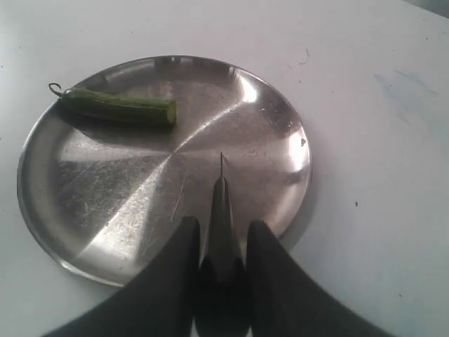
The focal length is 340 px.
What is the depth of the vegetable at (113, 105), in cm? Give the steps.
Actual size ≈ 11.8 cm
Opposite edges: (60, 98), (176, 115)
Size in the image = √((176 − 60)² + (115 − 98)²) = 117 px
Depth = focal length × actual size / size in the image = 340 × 11.8 / 117 = 34.3 cm
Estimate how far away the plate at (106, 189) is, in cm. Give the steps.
Actual size ≈ 26.5 cm
Opposite edges: (19, 202), (302, 125)
Size in the image = √((302 − 19)² + (202 − 125)²) = 293 px
Depth = focal length × actual size / size in the image = 340 × 26.5 / 293 = 30.8 cm
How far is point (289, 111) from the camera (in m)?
0.361
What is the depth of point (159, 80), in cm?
39.8
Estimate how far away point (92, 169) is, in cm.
31.6
